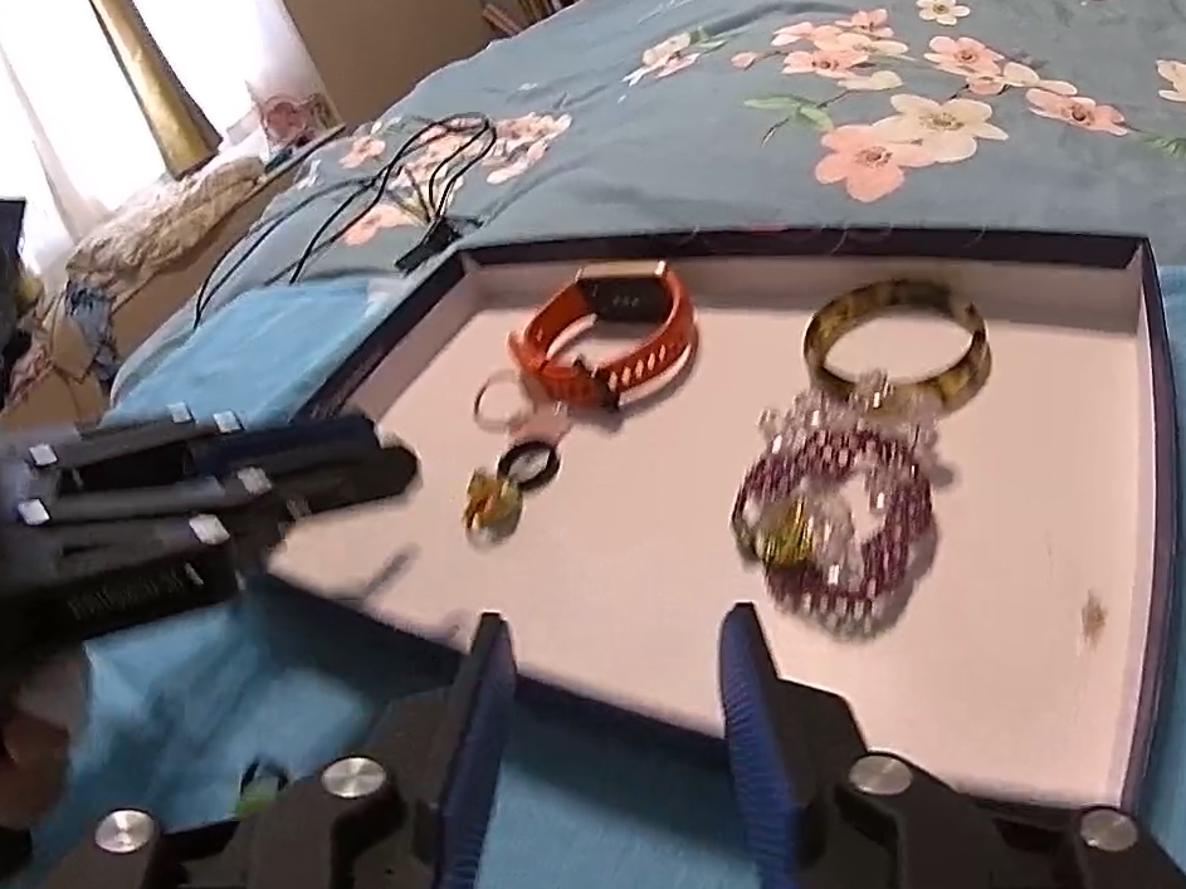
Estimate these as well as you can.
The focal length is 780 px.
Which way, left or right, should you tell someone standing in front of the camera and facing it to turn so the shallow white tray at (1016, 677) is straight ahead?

left

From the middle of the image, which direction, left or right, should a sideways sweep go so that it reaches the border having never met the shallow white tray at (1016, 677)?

left

